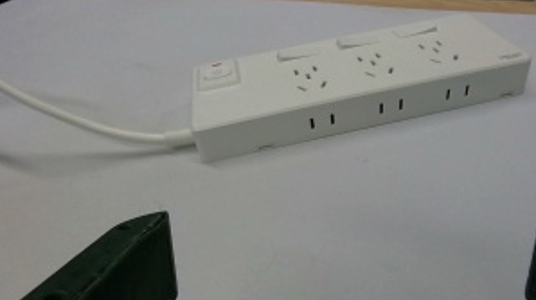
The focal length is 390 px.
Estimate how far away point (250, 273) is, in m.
0.175
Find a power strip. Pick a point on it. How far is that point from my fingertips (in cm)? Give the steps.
Where the fingertips would meet: at (344, 223), depth ≈ 11.2 cm
Power strip: at (304, 92), depth ≈ 23.8 cm
Ahead = object depth - fingertip depth = 23.8 - 11.2 = 12.6 cm
Right of the fingertips ≈ -1.4 cm
Down from the fingertips ≈ -7.3 cm
Straight-line distance = sqrt(ahead^2 + right^2 + down^2) = sqrt(12.6^2 + (-1.4)^2 + (-7.3)^2) = 14.6 cm
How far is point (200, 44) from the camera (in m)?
0.377
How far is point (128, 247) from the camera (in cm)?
7.4
